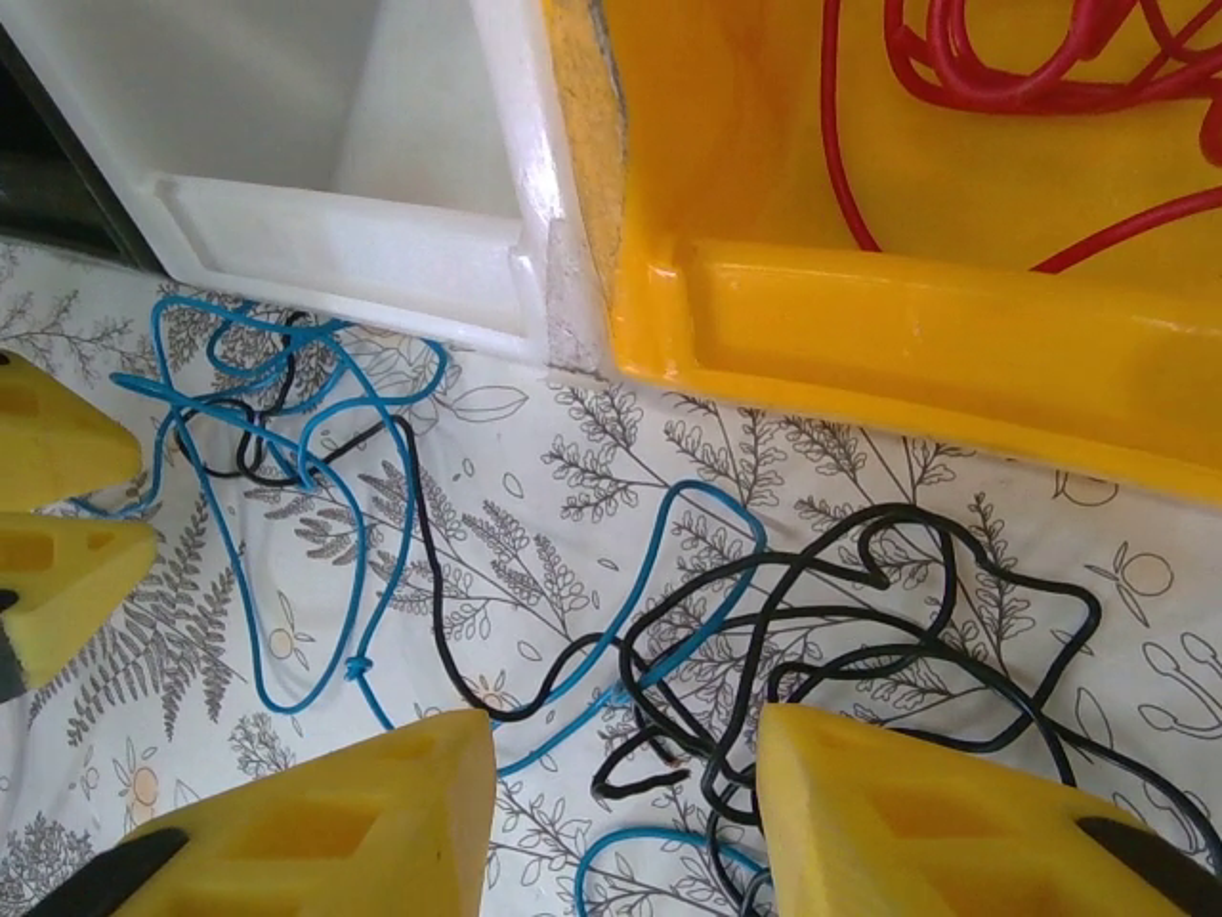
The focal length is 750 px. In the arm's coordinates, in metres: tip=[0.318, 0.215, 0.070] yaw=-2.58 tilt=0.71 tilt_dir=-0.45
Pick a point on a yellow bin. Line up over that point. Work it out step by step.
Yellow bin: pixel (745, 295)
Spot straight below the gripper: (744, 679)
Error right in the image: about 0.015 m
Error up in the image: about 0.059 m
Image right, in the arm's axes = (cos(yaw), sin(yaw)) = (cos(-2.58), sin(-2.58)) = (-0.846, -0.533)
Image up, in the arm's axes = (-sin(yaw), cos(yaw)) = (0.533, -0.846)
Move = error right * image right + error up * image up = 0.015 * (-0.846, -0.533) + 0.059 * (0.533, -0.846) = (0.019, -0.058) m
Goal = tip + move = (0.318, 0.215) + (0.019, -0.058) = (0.337, 0.157) m
Distance to move = sqrt(0.019^2 + (-0.058)^2) = 0.061 m
Lined up to begin with (within 0.02 m)? 0.061 >= 0.02, so no
